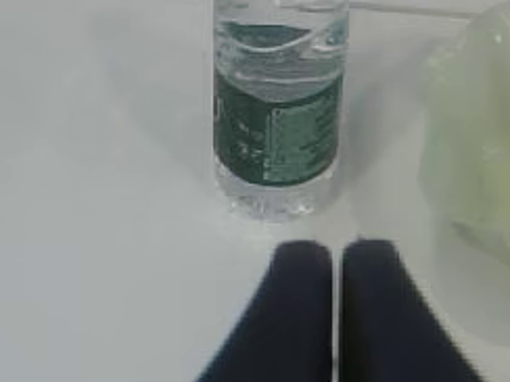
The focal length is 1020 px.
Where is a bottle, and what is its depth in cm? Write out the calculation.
Position in the image: (281, 1)
Opposite edges: (216, 33), (345, 33)
Size in pixels = 345 - 216 = 129 px
Actual size ≈ 5.3 cm
Depth = focal length · actual size / size in pixels = 1020 · 5.3 / 129 = 41.9 cm
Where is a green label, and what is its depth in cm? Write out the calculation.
Position in the image: (270, 142)
Opposite edges: (214, 128), (337, 135)
Size in pixels = √((337 - 214)² + (135 - 128)²) = 123 px
Actual size ≈ 5.4 cm
Depth = focal length · actual size / size in pixels = 1020 · 5.4 / 123 = 44.8 cm
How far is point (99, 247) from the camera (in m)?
0.462
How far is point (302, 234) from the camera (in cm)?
47.3
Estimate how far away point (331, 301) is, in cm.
10.1
